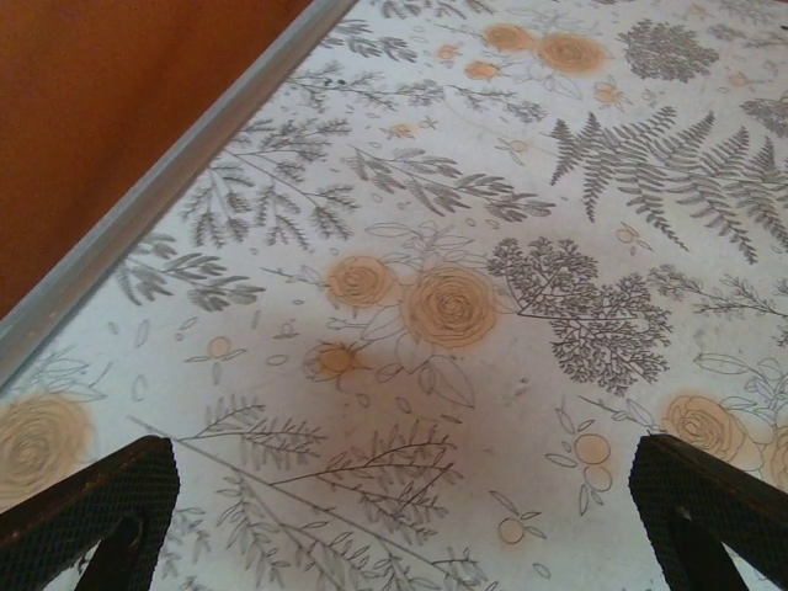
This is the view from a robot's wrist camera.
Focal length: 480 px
Question: In the left-right direction, how far is the metal rail at column 148, row 203 from the fingers (millimetres)?
Answer: left: 135 millimetres

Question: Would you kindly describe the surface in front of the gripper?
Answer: It is a pale surface printed with a botanical pattern of flowers, ferns and leafy sprigs.

Question: From the fingertips, how far forward (along the gripper axis) is the metal rail at column 148, row 203 (millimetres)?
Answer: 177 millimetres

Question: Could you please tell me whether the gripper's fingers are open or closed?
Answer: Open, holding nothing visible

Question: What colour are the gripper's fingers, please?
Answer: Black

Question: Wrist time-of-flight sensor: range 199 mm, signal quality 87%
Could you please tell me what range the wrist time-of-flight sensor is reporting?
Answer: The wrist time-of-flight sensor is reporting a range of 199 mm.

